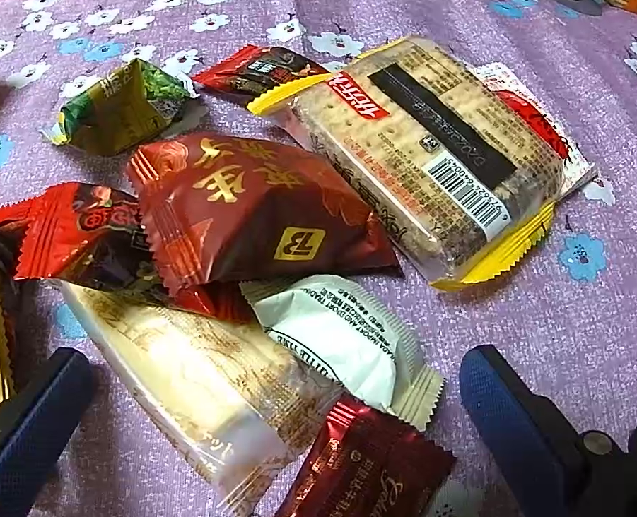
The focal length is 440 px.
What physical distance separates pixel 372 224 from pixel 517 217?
48mm

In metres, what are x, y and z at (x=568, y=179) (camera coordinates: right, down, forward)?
(0.100, -0.029, 0.151)

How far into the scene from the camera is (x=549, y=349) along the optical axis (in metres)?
0.120

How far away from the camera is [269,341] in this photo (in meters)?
0.107

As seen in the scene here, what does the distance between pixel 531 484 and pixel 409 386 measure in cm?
3.8

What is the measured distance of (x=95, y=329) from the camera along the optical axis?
0.104 metres

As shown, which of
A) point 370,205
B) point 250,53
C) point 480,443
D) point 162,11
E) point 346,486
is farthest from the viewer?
point 162,11

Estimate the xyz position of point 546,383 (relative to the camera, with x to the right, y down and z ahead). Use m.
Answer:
(0.069, 0.038, 0.114)

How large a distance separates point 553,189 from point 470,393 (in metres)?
0.077

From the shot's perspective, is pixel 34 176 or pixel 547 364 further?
pixel 34 176

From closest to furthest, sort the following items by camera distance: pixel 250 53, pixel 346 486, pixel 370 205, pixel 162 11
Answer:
pixel 346 486 → pixel 370 205 → pixel 250 53 → pixel 162 11

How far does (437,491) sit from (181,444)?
0.209ft

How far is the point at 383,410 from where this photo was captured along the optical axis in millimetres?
89

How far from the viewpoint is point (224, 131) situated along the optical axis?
6.19 inches

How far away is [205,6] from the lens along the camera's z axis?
206mm

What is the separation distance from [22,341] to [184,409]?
0.191 feet

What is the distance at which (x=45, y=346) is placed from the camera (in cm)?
10.7

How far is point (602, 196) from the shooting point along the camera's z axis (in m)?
0.153

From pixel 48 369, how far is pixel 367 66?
137 mm

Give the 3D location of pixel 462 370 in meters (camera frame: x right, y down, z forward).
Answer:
(0.039, 0.031, 0.111)

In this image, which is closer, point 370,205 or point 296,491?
point 296,491

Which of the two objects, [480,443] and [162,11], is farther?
[162,11]

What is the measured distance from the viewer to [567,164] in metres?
0.153
